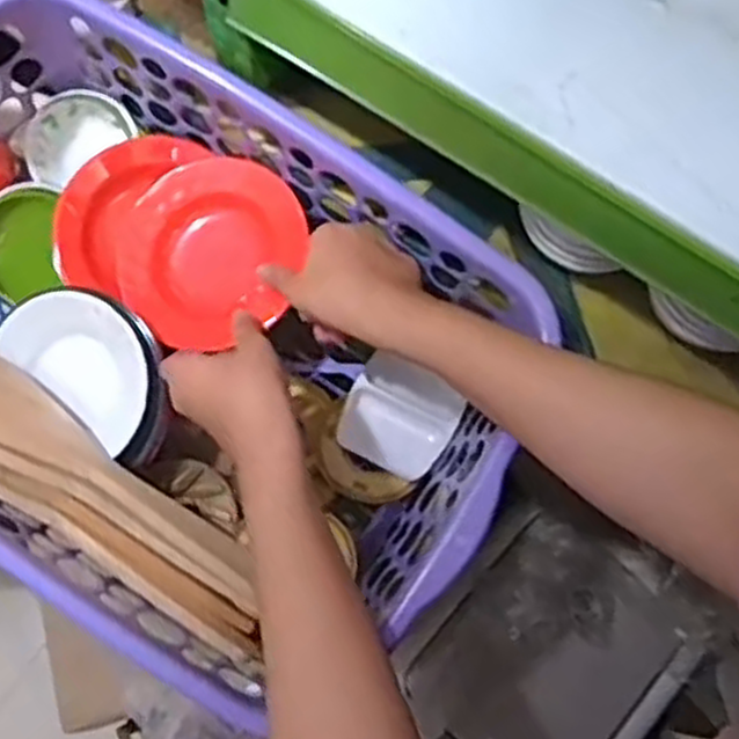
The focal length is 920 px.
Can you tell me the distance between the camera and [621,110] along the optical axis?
0.493 meters

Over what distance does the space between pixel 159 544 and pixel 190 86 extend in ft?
1.002

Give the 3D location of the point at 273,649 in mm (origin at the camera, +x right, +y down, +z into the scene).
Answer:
(-49, 143, 471)

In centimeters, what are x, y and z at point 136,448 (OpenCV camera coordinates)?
(-16.0, 5.4, 62.0)

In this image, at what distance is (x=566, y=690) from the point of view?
728 millimetres

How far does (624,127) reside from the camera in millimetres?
490

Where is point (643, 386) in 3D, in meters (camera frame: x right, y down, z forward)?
(0.133, 0.008, 0.461)

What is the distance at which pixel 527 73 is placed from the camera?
49.3 cm

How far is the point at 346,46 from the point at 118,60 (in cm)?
20.7

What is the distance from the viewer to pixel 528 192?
0.509m

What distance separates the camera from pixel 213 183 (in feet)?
2.100

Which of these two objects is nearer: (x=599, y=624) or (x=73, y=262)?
(x=73, y=262)

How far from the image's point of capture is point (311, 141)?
1.884ft

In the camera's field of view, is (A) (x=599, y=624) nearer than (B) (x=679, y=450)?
No

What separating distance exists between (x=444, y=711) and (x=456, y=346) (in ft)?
1.178

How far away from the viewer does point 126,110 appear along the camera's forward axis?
26.52 inches

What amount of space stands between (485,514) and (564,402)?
0.094 m

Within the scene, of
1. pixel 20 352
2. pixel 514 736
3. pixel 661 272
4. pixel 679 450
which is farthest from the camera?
pixel 514 736

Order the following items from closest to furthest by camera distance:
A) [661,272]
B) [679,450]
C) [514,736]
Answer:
[679,450]
[661,272]
[514,736]

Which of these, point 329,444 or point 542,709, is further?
point 542,709

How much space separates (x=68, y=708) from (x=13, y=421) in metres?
0.648

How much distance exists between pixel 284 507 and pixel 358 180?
8.43 inches

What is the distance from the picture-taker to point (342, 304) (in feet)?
1.782
